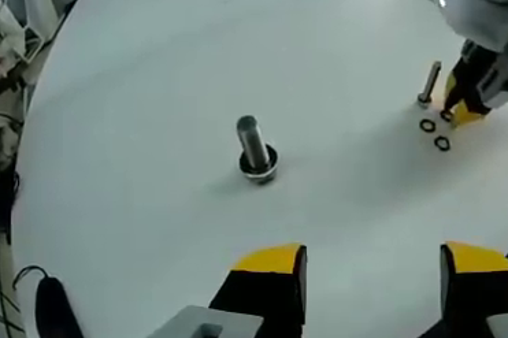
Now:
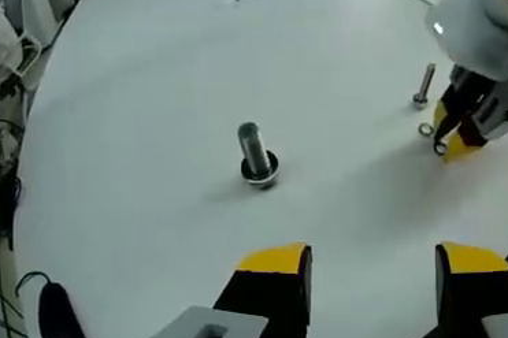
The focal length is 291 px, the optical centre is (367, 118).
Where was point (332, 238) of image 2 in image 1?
[331, 233]
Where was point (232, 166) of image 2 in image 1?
[231, 159]
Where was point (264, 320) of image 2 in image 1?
[260, 320]
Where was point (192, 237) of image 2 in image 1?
[190, 231]
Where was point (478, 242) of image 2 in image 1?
[482, 241]
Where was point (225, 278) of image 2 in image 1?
[222, 277]
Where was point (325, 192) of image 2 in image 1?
[325, 186]
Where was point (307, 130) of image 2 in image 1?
[307, 124]
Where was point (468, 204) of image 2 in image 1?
[470, 200]
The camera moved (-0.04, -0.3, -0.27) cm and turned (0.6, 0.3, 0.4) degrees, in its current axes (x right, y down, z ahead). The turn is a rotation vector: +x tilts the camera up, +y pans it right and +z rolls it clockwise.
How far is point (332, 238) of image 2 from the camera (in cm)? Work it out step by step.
Same point in image 1: (331, 233)
Lens distortion: too large to triangulate
Depth ≈ 23.3 cm
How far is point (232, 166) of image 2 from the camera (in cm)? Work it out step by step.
Same point in image 1: (231, 159)
Lens distortion: too large to triangulate
Depth ≈ 26.6 cm
